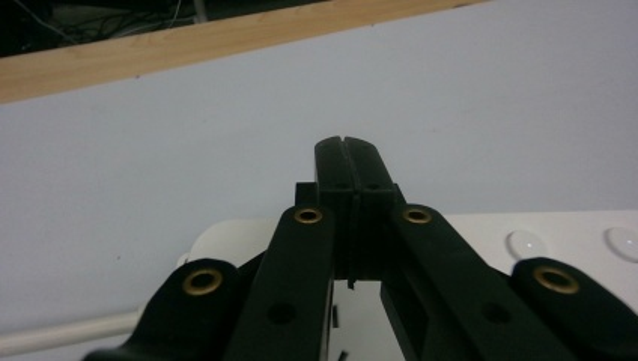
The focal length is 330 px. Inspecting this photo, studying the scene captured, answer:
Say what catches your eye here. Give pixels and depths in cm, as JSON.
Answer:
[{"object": "power strip", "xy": [226, 238], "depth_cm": 12.6}]

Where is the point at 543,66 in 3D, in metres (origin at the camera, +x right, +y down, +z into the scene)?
(0.189, -0.096, 0.273)

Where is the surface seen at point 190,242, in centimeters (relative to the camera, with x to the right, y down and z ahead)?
(-6.3, 3.0, 15.8)

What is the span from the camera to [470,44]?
0.292 m

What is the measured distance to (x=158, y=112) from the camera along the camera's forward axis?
0.217 metres

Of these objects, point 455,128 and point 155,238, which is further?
point 455,128

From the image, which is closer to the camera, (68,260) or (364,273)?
(364,273)

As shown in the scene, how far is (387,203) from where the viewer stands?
0.267 ft

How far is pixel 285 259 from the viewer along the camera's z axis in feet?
0.204

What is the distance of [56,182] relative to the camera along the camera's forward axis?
178mm

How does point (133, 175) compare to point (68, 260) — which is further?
point (133, 175)

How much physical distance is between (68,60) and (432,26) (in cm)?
32.8

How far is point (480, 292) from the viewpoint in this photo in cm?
5.4

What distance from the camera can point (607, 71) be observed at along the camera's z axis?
27.2 cm

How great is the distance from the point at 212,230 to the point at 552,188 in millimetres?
190

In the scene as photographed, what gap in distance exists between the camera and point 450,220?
0.136 meters

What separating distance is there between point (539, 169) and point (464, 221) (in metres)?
0.102

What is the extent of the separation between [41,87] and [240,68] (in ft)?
0.508
